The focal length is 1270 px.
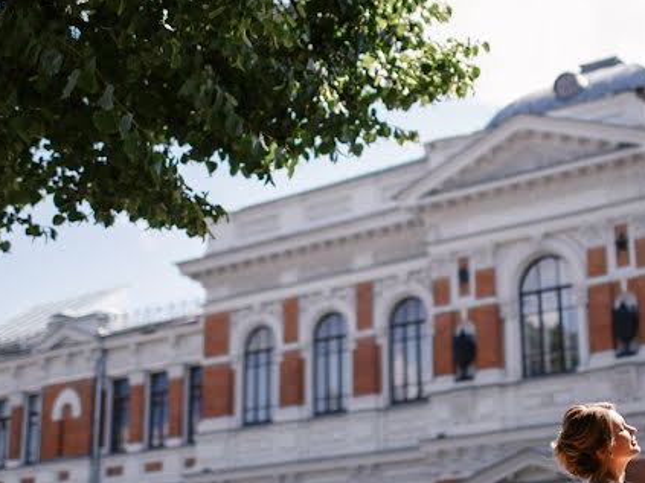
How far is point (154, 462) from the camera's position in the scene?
3058 centimetres

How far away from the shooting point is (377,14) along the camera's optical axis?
38.9 feet

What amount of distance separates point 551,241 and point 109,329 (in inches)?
594

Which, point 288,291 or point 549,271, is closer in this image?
point 549,271

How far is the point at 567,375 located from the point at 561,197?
10.8 feet

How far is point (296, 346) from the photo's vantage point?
27310mm

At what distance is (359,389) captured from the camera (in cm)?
2607

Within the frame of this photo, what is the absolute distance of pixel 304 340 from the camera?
27.2 metres

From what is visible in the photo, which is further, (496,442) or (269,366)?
(269,366)

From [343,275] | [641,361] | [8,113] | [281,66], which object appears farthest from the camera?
[343,275]

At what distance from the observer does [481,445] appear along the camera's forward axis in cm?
2310

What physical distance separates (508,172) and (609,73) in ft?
9.57

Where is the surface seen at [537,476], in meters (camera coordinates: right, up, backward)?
(3.73, -4.07, -21.94)

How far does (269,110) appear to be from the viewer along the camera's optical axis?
1135 centimetres

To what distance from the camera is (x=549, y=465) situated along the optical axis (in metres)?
21.7

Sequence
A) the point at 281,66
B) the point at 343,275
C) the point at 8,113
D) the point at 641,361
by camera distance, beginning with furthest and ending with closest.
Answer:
the point at 343,275, the point at 641,361, the point at 281,66, the point at 8,113

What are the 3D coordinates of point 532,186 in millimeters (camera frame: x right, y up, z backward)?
(3913, 1020, -23439)

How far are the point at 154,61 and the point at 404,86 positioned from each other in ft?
12.1

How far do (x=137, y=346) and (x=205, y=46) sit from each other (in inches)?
872

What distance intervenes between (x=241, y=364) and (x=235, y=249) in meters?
2.59

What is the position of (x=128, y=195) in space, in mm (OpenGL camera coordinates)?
(-1788, 426, -11926)

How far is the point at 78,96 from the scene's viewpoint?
1007cm
